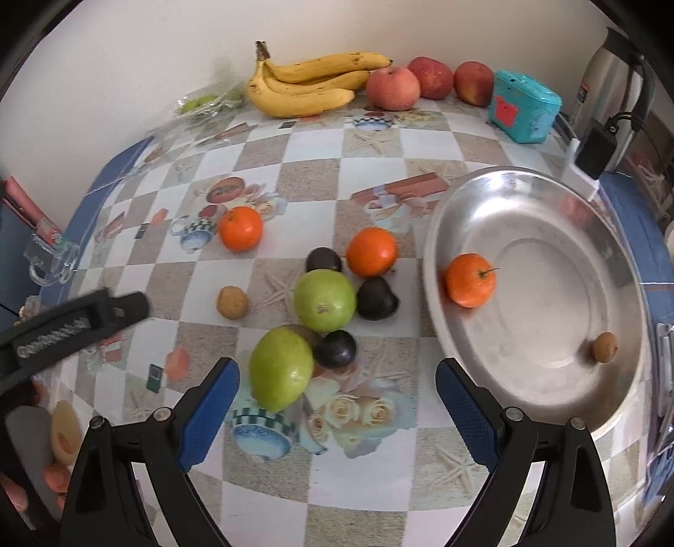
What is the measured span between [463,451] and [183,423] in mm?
160

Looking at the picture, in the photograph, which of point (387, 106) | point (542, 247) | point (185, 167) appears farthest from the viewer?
point (185, 167)

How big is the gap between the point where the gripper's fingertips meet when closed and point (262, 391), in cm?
5.2

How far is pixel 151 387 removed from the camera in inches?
6.95

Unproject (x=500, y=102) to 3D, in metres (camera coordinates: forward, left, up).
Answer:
(0.217, -0.214, 0.243)

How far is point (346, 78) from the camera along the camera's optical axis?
281mm

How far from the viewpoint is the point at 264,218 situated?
231 mm

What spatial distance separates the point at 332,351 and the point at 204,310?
0.123 metres

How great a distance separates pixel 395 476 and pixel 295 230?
0.674 ft

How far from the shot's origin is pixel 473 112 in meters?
0.273

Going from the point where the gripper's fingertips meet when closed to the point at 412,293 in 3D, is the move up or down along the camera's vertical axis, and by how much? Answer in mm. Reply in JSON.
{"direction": "up", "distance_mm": 34}

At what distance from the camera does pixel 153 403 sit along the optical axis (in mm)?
170

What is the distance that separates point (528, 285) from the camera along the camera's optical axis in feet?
0.548

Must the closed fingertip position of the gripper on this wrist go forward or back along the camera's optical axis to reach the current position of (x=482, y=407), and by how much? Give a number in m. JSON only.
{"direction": "back", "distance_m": 0.059}

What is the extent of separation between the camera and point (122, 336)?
20.4cm

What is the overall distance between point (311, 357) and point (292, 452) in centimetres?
7.0

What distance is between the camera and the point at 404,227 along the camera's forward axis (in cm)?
20.4

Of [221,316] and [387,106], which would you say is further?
[387,106]

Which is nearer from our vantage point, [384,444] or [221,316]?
[384,444]

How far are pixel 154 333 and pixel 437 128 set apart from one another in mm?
385

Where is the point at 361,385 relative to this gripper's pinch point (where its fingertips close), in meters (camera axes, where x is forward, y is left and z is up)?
(0.031, -0.016, -0.026)

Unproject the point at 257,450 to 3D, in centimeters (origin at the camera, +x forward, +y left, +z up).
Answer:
(14.8, 5.4, -11.1)

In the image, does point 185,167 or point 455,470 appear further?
point 185,167

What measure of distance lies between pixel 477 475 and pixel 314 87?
1.546ft

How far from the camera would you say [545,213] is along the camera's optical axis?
183 mm

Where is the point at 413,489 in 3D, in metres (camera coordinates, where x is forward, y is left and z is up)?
(0.124, -0.050, -0.129)

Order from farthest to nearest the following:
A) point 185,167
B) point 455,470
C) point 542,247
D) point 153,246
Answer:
point 185,167, point 153,246, point 542,247, point 455,470
